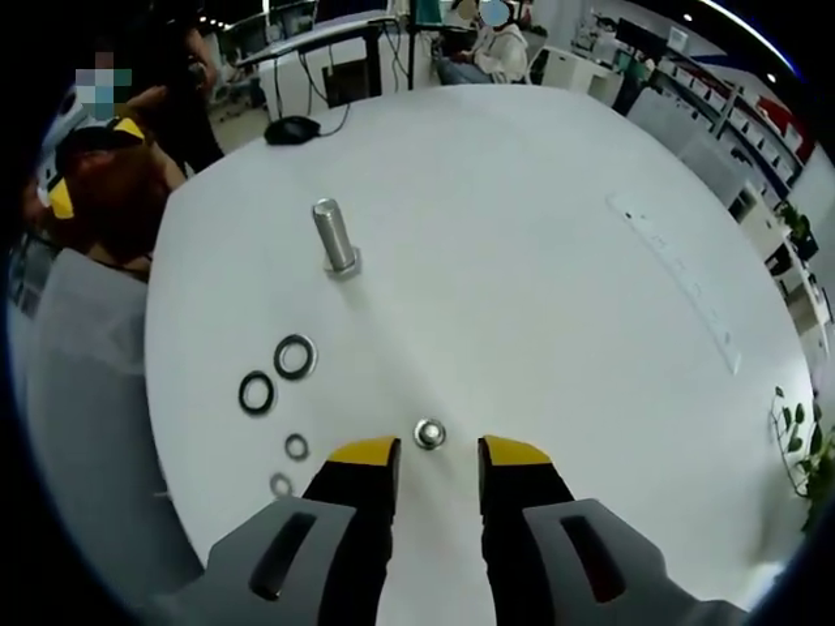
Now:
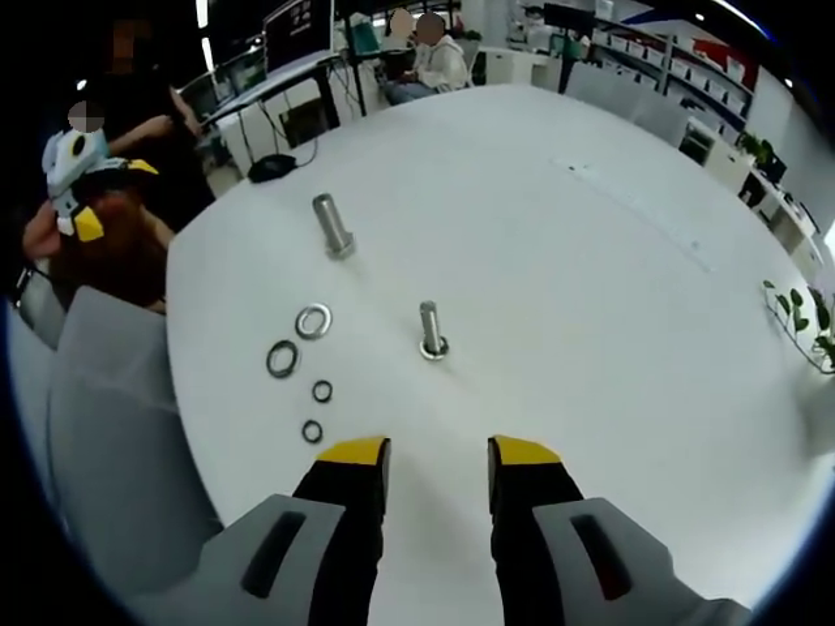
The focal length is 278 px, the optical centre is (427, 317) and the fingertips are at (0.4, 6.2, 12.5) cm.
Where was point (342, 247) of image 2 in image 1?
[344, 266]
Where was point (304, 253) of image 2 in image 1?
[300, 263]
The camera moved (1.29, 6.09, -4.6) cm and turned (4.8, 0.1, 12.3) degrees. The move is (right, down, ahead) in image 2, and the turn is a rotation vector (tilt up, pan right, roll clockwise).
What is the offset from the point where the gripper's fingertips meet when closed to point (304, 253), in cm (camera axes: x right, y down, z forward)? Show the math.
In image 1: (300, 263)
Lens distortion: small
With the camera's turn undone = (300, 263) rotated by (-4.8, -0.1, -12.3) degrees = (294, 315)
Shift in y = 315 - 253 = 62 px
Pixels from centre = 315 - 317 = -2 px
Depth = (focal length × move down - pixels from centre × move ahead) / shift = (278 × 6.09 - (-2) × (-4.6)) / 62 = (1693.02 - 9.2) / 62 = 1683.82 / 62 = 27.2 cm
Right of the camera ≈ -13.2 cm
Down from the camera ≈ -6.9 cm
Offset = (right, down, depth) - fingertips = (-13.2, -6.9, 27.2) - (0.4, 6.2, 12.5) = (-13.6, -13.1, 14.7) cm
Would the fingertips close on that exact spot? no
